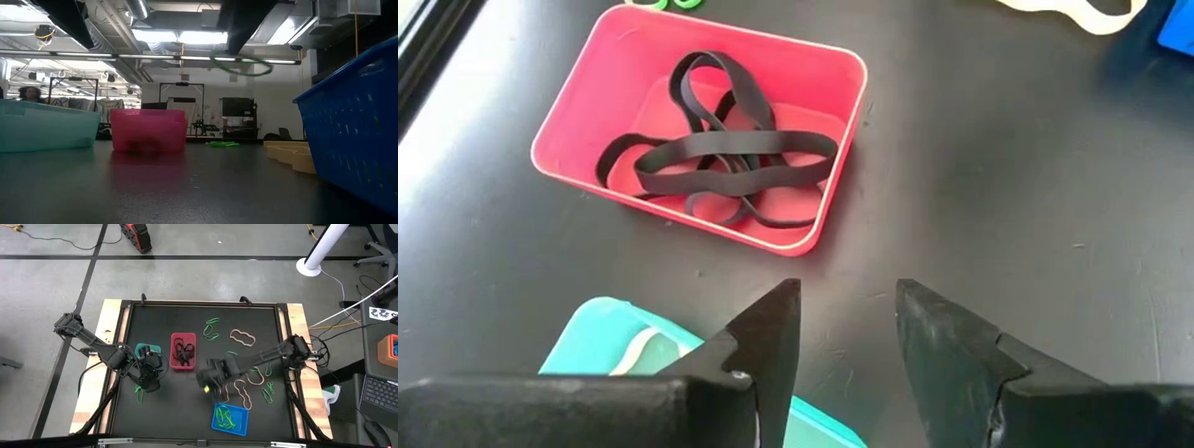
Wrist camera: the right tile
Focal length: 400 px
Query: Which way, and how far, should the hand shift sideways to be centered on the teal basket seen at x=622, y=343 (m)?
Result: My estimate is 0.126 m left.
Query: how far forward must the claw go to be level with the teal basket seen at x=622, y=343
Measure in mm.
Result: Estimated 122 mm.
